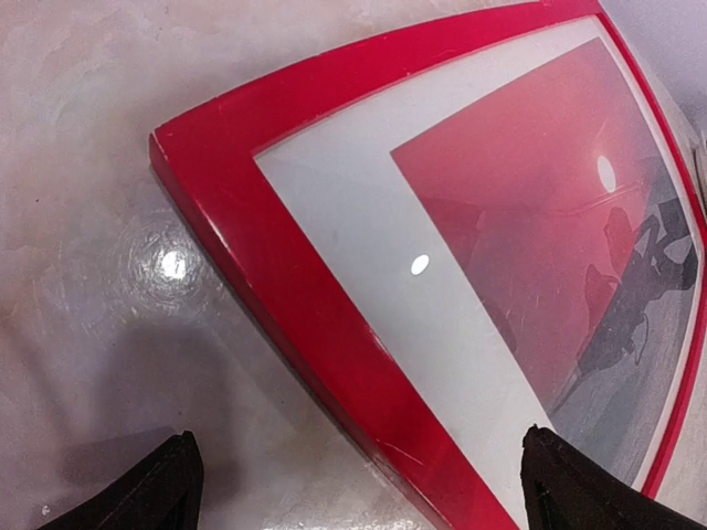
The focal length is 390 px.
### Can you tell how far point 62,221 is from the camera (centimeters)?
Close to 9.0 cm.

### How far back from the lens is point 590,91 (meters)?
0.229 m from the camera.

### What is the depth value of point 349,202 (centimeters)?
Point 349,202 sits about 12.9 cm away.

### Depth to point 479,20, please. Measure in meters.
Roughly 0.165 m from the viewpoint.

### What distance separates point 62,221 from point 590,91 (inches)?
It comes to 12.3 in.

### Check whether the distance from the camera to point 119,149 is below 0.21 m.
Yes

